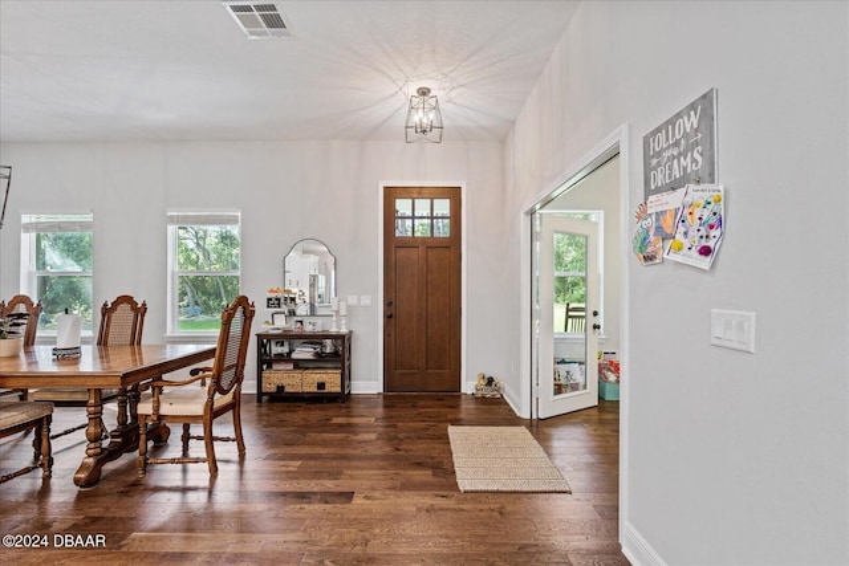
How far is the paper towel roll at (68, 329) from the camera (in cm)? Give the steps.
Edges: (68, 313), (68, 348)
True size ≈ 23.6 cm
Size in the image = 348 − 313 = 35 px
Focal length ≈ 460 px
Distance = focal length × true size / size in the image = 460 × 23.6 / 35 = 310.2 cm
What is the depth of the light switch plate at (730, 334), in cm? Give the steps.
Edges: (710, 331), (755, 331)
True size ≈ 13.5 cm
Size in the image = 755 − 710 = 45 px
Distance = focal length × true size / size in the image = 460 × 13.5 / 45 = 138.0 cm
